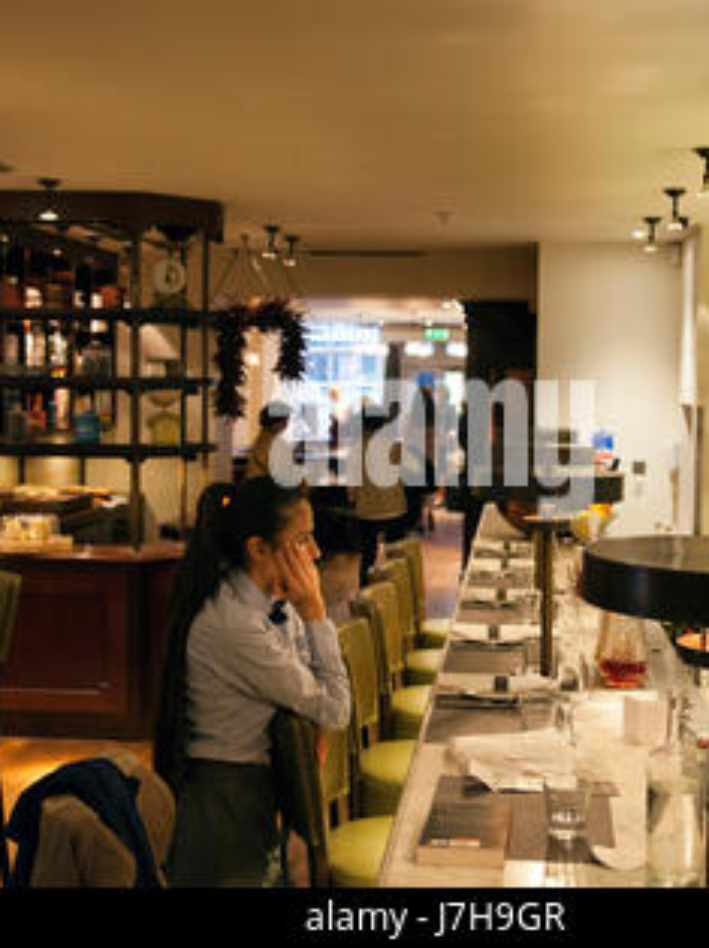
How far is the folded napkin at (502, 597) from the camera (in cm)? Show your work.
Endpoints: (459, 596), (536, 598)
Actual size ≈ 28.3 cm
Size in pixels = √((536 − 459)² + (598 − 596)²) = 77 px
Focal length ≈ 1220 px
Depth = focal length × actual size ÷ size in pixels = 1220 × 28.3 ÷ 77 = 448.4 cm
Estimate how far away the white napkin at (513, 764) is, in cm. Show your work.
Endpoints: (454, 762), (576, 752)
Actual size ≈ 24.7 cm
Size in pixels = √((576 − 454)² + (762 − 752)²) = 122 px
Depth = focal length × actual size ÷ size in pixels = 1220 × 24.7 ÷ 122 = 247.0 cm
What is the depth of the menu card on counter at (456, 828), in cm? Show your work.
Endpoints: (420, 834), (508, 834)
Actual size ≈ 14.9 cm
Size in pixels = 508 − 420 = 88 px
Depth = focal length × actual size ÷ size in pixels = 1220 × 14.9 ÷ 88 = 206.6 cm
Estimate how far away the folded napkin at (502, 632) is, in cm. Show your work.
Endpoints: (450, 632), (538, 634)
Actual size ≈ 27.6 cm
Size in pixels = √((538 − 450)² + (634 − 632)²) = 88 px
Depth = focal length × actual size ÷ size in pixels = 1220 × 27.6 ÷ 88 = 382.6 cm
